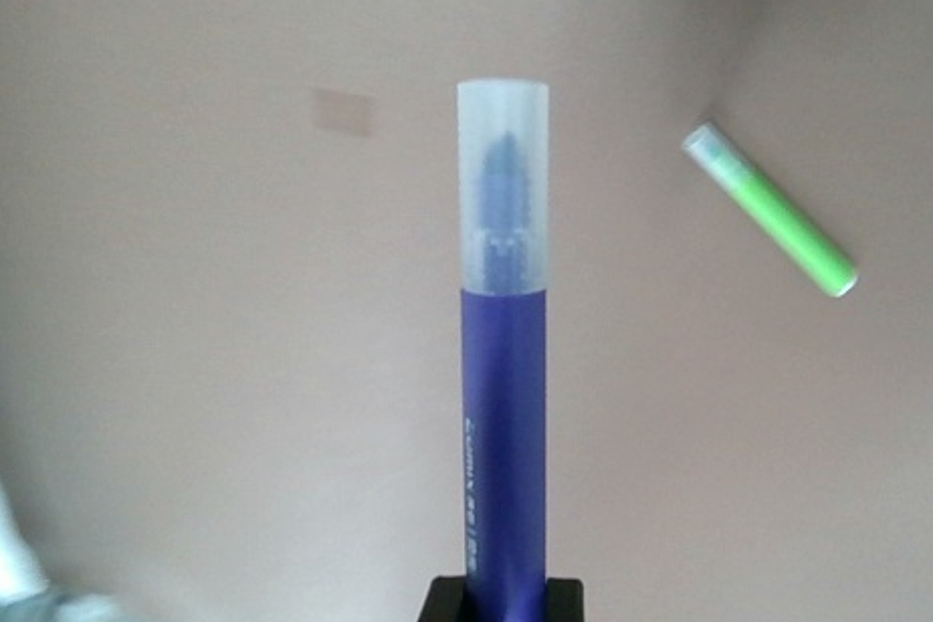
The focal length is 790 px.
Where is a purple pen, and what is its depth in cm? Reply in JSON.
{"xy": [499, 110], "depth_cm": 12.4}
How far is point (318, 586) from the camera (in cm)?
75.5
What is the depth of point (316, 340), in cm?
51.5
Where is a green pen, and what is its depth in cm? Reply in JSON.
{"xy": [774, 211], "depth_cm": 40.2}
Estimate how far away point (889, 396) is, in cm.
50.7
